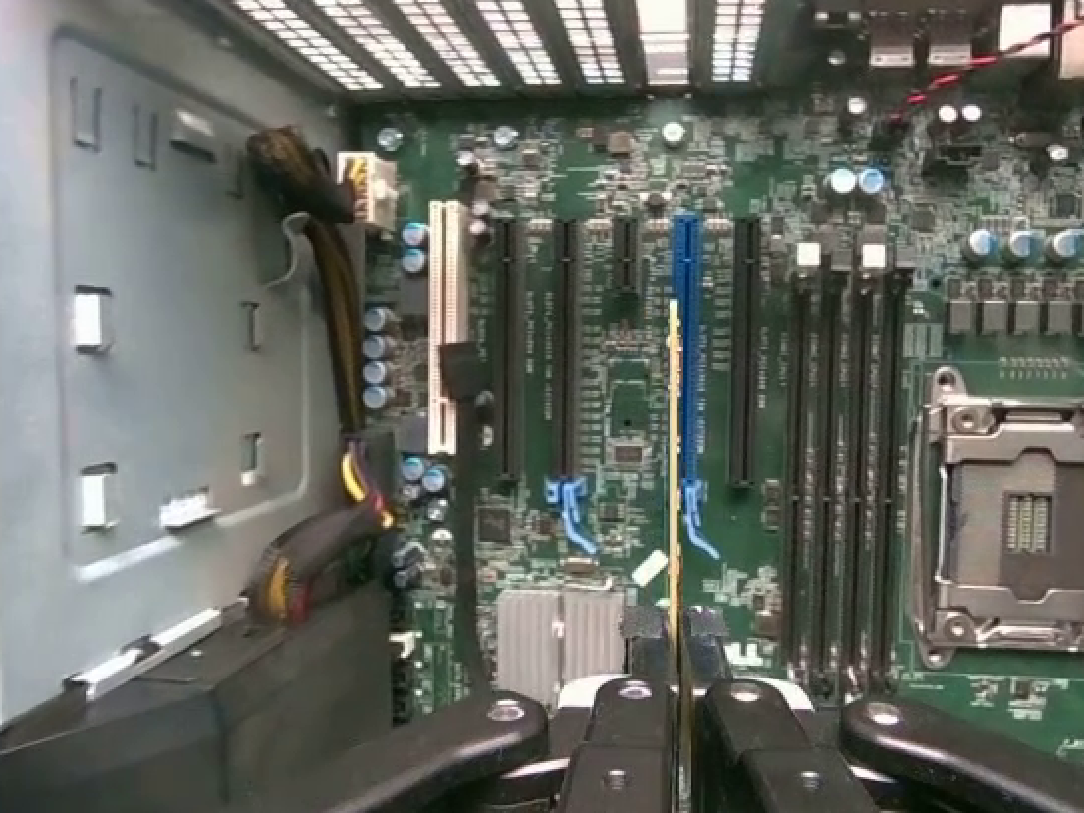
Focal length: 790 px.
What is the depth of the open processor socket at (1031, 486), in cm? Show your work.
Physical size: about 8.4 cm
Opposite edges: (1026, 647), (1034, 398)
Size in pixels = sqrt((1034 - 1026)^2 + (647 - 398)^2) = 249 px
Depth = focal length * physical size / size in pixels = 790 * 8.4 / 249 = 26.7 cm
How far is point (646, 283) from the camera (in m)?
0.27
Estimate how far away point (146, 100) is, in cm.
17.9
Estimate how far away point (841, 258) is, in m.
0.25
